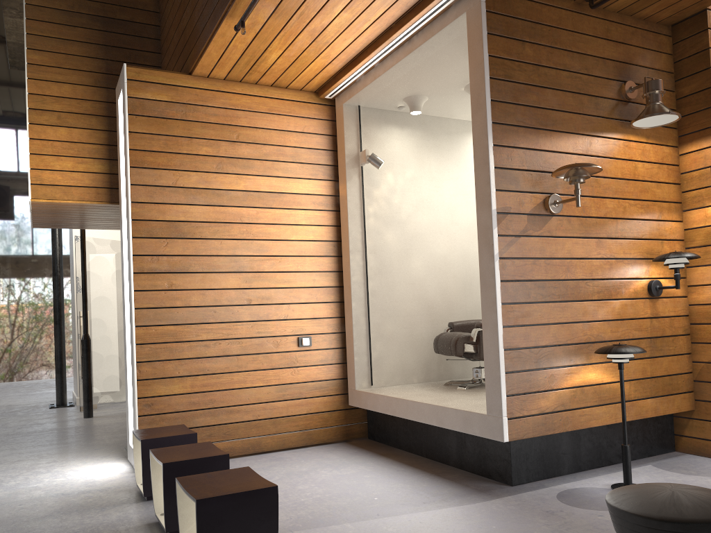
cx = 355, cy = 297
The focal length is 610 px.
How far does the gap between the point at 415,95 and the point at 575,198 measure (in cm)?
204

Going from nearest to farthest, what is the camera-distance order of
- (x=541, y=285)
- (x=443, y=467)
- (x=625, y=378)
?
(x=541, y=285), (x=625, y=378), (x=443, y=467)

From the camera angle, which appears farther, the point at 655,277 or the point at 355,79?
the point at 355,79

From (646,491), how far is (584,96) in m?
3.31

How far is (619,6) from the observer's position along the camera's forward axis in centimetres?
408

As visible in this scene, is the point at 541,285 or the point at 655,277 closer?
the point at 541,285

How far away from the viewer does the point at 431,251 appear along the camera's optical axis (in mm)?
5633

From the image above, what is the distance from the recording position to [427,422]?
425 centimetres

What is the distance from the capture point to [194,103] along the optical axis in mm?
4887

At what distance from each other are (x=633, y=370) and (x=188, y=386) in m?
3.21

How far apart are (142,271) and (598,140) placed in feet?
11.0

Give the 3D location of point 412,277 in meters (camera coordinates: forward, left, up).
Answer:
(5.52, -0.51, 0.18)

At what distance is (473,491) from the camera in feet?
12.2

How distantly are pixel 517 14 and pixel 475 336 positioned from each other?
229 centimetres

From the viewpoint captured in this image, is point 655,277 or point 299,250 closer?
point 655,277

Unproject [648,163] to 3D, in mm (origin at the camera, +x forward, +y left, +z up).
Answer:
(4241, -2023, 923)

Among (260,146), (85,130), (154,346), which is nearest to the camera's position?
(154,346)

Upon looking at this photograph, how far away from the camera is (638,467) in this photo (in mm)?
4095

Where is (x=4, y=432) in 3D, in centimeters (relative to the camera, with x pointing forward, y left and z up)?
(673, 384, -147)

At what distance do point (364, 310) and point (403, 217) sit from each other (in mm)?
928

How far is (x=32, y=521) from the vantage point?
351 centimetres

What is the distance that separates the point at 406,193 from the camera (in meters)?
5.54

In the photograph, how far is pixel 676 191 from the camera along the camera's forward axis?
4.36 metres
